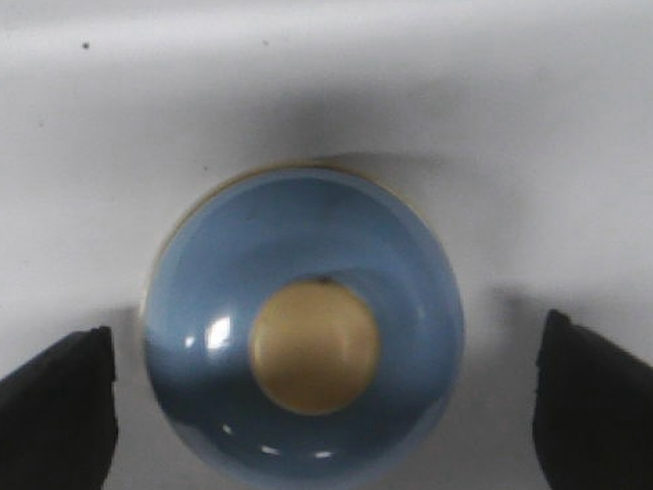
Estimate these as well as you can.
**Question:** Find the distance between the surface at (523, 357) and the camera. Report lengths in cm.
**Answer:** 14.9 centimetres.

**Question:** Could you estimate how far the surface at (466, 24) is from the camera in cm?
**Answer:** 14.7 centimetres.

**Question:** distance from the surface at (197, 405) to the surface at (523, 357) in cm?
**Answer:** 7.8 centimetres.

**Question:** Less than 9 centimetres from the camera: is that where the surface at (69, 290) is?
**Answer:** No.

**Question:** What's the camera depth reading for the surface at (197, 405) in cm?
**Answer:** 10.7 centimetres.

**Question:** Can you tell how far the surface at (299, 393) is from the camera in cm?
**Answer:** 9.9 centimetres.

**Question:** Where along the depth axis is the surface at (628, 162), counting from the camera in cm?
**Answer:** 15.0 centimetres.

